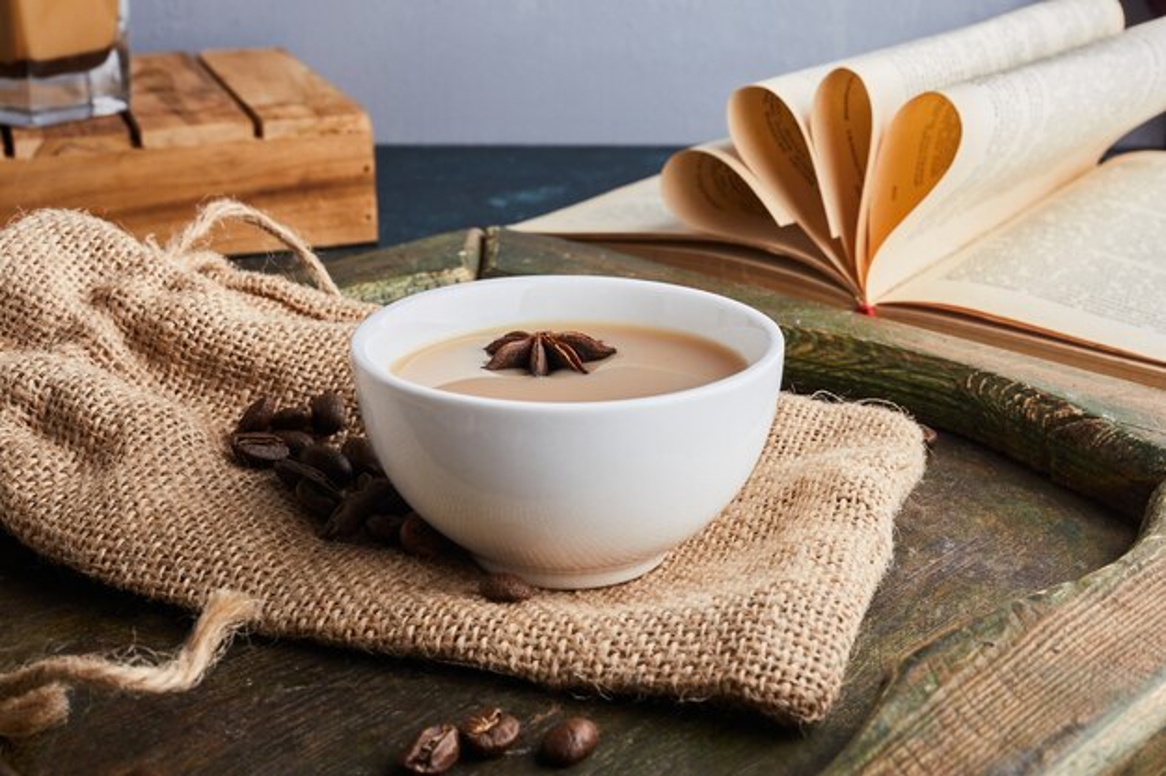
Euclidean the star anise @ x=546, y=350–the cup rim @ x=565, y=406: 3.6 centimeters
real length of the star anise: 2.9 centimeters
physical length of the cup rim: 9.5 centimeters
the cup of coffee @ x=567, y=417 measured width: 9.0 centimeters
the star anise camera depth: 52.9 centimeters
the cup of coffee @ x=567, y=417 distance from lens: 49.7 centimeters
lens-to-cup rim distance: 49.6 centimeters
